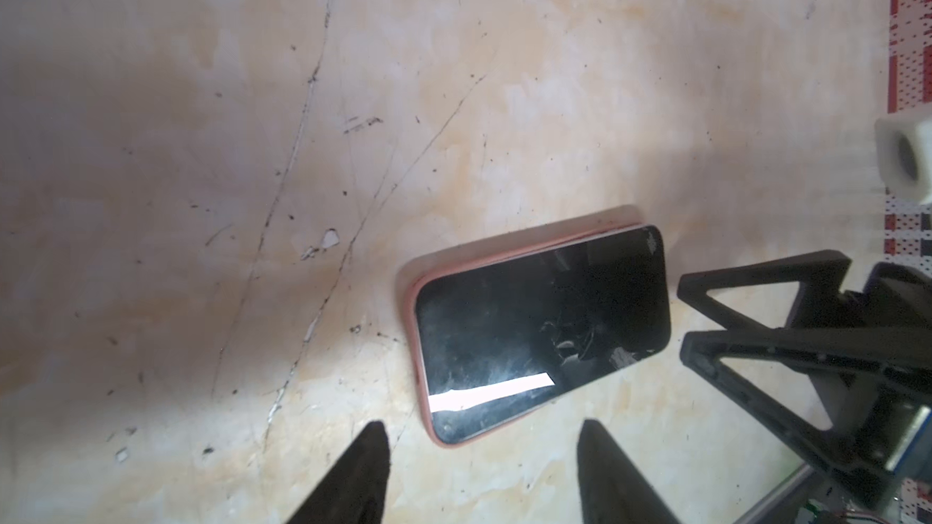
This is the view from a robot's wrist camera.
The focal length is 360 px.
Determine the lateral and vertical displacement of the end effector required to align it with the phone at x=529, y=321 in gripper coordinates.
2.5 centimeters to the right, 2.3 centimeters down
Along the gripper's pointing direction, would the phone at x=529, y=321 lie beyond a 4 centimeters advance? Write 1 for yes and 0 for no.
1
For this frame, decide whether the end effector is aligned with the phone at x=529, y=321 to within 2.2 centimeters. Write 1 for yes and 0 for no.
0
